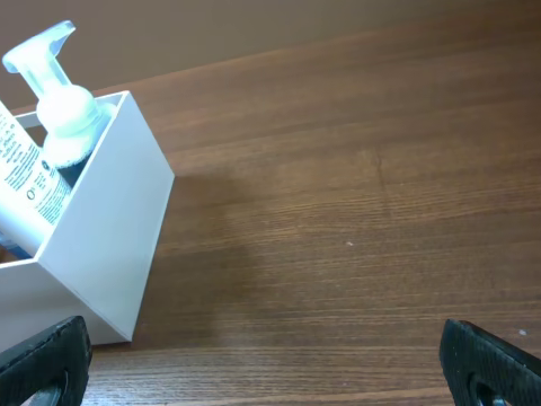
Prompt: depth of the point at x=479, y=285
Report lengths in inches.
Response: Roughly 9.3 in.

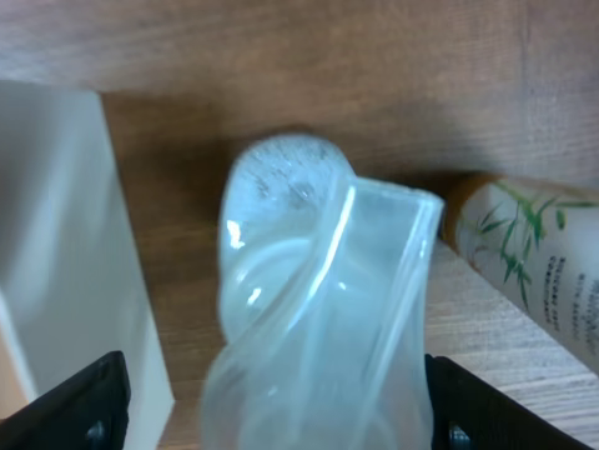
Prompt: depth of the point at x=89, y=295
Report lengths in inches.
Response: Roughly 6.8 in.

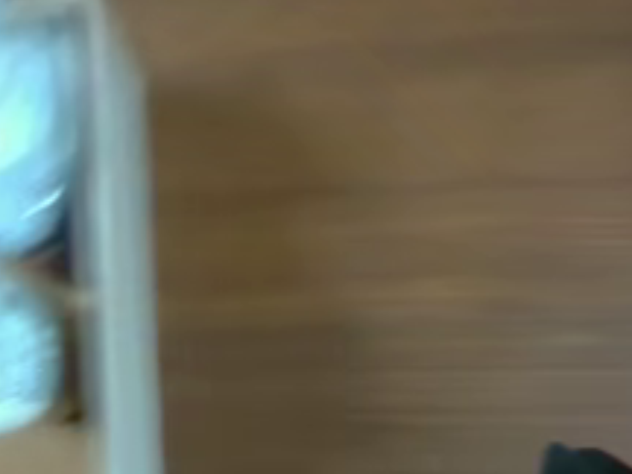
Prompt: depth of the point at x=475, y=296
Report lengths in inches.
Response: Roughly 15.9 in.

